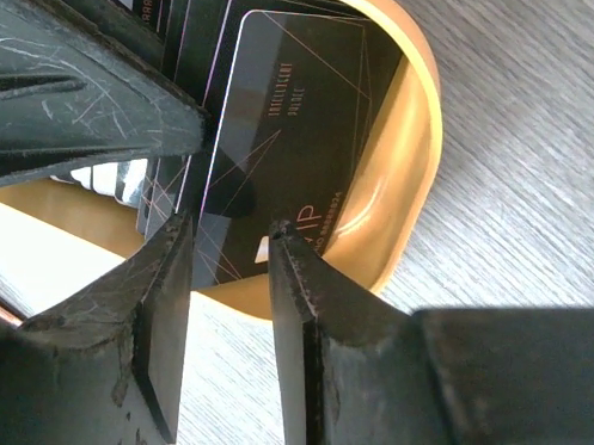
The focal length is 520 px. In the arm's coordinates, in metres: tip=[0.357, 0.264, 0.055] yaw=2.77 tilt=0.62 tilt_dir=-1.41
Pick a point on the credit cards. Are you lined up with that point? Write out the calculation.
Credit cards: pixel (301, 100)
Where the gripper would land if lowered straight down: (229, 227)
Gap right in the image: about 0.019 m
Gap up in the image: about 0.037 m
Image right, in the arm's axes = (cos(yaw), sin(yaw)) = (cos(2.77), sin(2.77)) = (-0.932, 0.363)
Image up, in the arm's axes = (-sin(yaw), cos(yaw)) = (-0.363, -0.932)
Move = gap right * image right + gap up * image up = 0.019 * (-0.932, 0.363) + 0.037 * (-0.363, -0.932) = (-0.031, -0.028) m
New position = tip + move = (0.357, 0.264) + (-0.031, -0.028) = (0.326, 0.236) m
Length of the move = sqrt((-0.031)^2 + (-0.028)^2) = 0.042 m
Lined up (within 0.02 m)? 0.042 >= 0.02, so no
